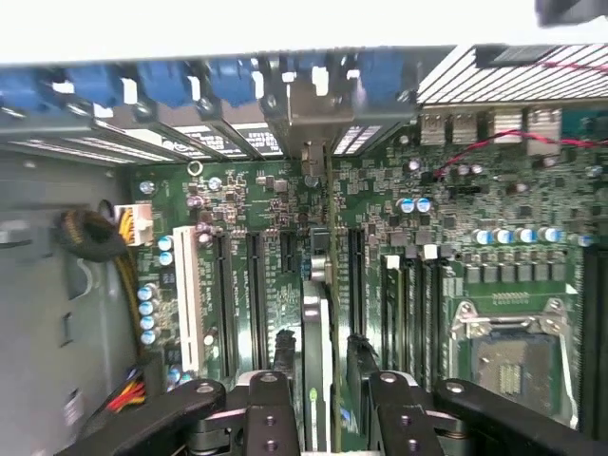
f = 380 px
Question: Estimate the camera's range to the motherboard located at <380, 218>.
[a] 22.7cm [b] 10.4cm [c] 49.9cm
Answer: a

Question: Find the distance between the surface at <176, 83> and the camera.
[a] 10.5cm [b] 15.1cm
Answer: a

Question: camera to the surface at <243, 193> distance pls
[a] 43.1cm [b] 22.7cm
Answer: b

